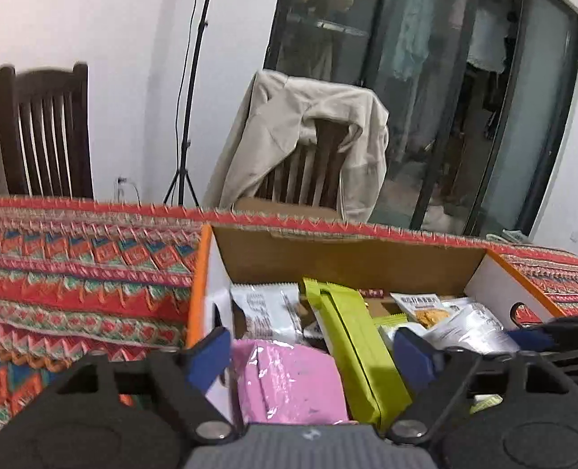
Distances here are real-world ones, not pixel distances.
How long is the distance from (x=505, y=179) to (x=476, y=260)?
2.265 m

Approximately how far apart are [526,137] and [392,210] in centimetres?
120.5

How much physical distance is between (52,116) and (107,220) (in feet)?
1.667

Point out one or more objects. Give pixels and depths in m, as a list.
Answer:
- open cardboard box (351,261): 0.322 m
- beige jacket (311,131): 1.079 m
- dark wooden chair (42,131): 0.609 m
- lime-green packet (356,346): 0.222 m
- pink packet (289,382): 0.181 m
- worktop (70,274): 0.286 m

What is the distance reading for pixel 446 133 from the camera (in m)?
1.862

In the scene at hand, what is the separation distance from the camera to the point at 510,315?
298 mm

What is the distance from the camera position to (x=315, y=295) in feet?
0.874

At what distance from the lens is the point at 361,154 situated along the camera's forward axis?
43.51 inches

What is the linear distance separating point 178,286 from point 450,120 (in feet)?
6.656

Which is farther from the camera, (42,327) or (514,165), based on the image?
(514,165)

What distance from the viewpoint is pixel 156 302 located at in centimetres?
28.0

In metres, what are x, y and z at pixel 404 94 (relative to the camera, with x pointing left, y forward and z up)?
(-0.824, 2.179, 1.034)

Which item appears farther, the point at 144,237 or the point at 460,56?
the point at 460,56

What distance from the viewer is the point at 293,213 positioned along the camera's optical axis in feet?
3.639

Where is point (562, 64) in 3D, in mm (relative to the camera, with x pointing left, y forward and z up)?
(-2057, 1672, 1364)

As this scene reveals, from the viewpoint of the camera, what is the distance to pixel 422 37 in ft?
6.502

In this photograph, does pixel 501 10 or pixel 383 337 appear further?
pixel 501 10

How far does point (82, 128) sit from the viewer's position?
78.4 cm
